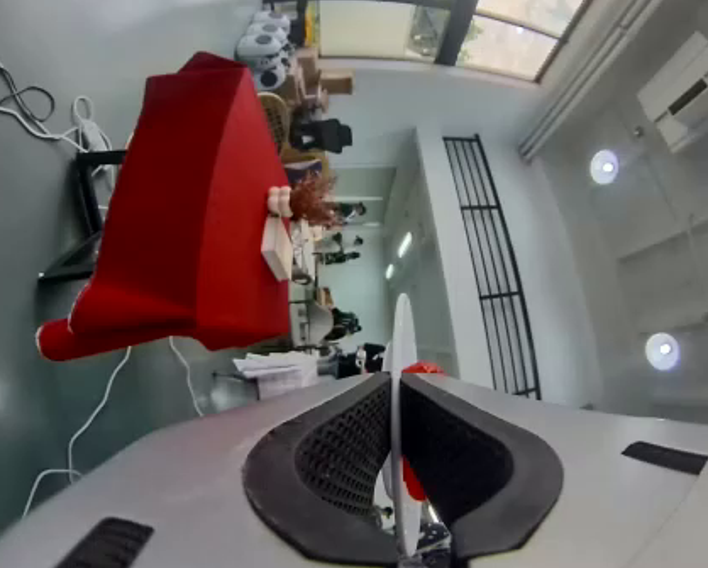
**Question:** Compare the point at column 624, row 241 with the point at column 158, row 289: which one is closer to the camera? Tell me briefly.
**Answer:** The point at column 158, row 289 sits closer.

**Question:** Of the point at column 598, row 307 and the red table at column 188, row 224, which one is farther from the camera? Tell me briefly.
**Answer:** The point at column 598, row 307 is further.

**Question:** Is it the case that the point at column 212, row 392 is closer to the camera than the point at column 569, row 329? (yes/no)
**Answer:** yes

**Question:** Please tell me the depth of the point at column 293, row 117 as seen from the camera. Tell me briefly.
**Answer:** Roughly 9.8 feet from the viewpoint.

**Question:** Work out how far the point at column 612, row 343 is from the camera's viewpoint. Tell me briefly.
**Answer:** The depth is 9.8 feet.

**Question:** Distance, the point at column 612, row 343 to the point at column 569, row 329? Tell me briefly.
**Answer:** Roughly 2.7 feet in a straight line.

